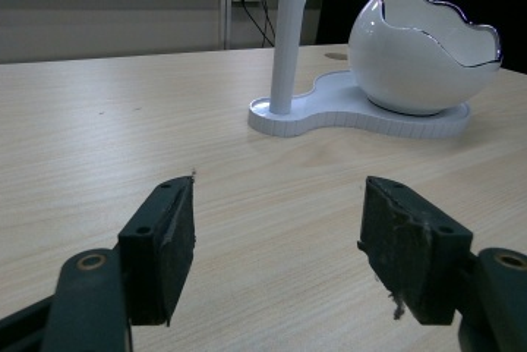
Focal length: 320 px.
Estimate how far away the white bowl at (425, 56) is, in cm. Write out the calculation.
True size ≈ 13.2 cm
Edges: (349, 57), (501, 57)
Apparent size = 501 − 349 = 152 px
Depth = focal length × true size / apparent size = 320 × 13.2 / 152 = 27.8 cm
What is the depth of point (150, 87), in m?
0.363
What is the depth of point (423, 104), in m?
0.287
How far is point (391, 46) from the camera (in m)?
0.264
